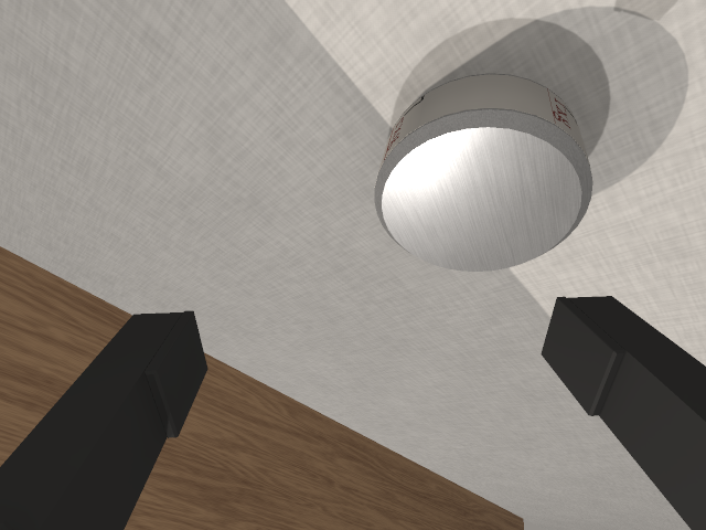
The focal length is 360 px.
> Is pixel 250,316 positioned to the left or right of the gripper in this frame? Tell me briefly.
Looks like left.
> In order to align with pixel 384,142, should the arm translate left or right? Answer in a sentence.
That's right.
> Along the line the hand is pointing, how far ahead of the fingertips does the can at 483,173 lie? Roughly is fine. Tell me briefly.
6 centimetres forward.
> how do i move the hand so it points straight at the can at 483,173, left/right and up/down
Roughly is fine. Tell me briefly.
Just 4 centimetres right and 3 centimetres up.
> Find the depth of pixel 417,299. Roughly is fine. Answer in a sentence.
It's roughly 27 centimetres from the lens.
